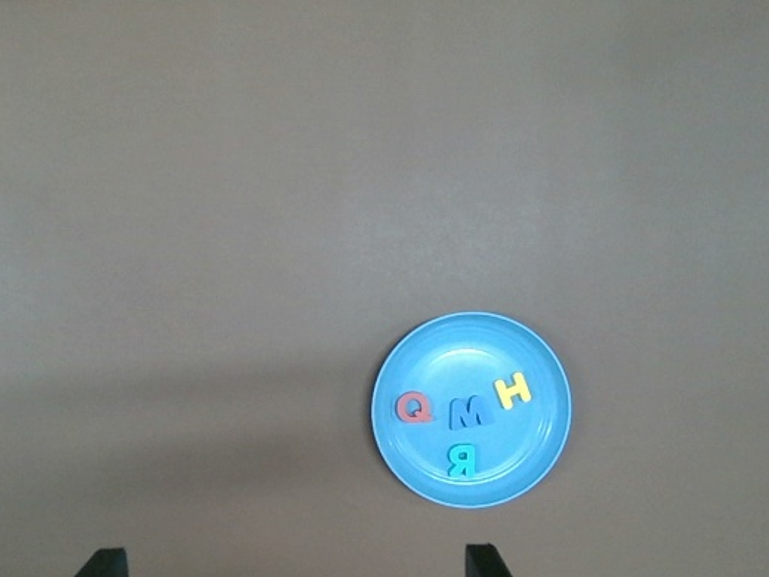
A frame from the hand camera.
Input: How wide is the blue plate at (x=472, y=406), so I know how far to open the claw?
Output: About 196 mm
